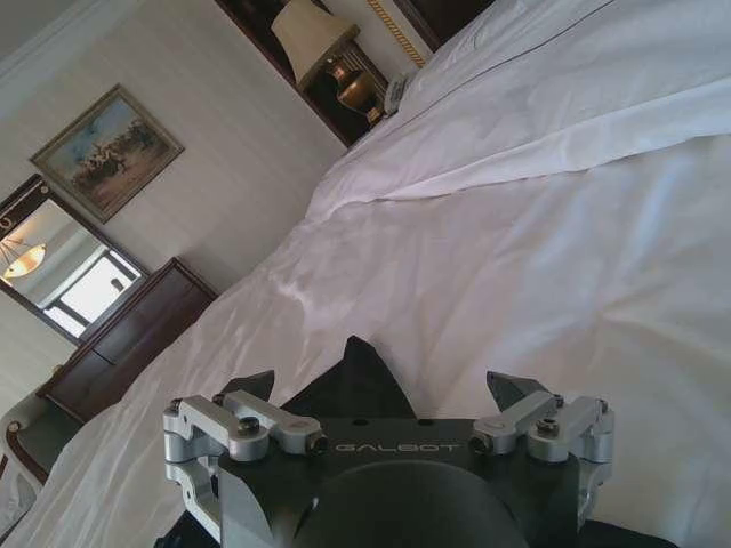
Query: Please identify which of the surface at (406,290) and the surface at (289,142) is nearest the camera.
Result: The surface at (406,290)
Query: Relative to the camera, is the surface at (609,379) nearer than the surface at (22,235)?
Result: Yes
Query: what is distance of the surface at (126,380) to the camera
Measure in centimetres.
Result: 280 centimetres
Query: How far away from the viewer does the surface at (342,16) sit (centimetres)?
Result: 232 centimetres
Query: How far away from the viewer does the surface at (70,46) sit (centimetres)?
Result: 299 centimetres
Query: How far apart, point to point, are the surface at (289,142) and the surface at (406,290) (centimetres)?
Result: 332 centimetres
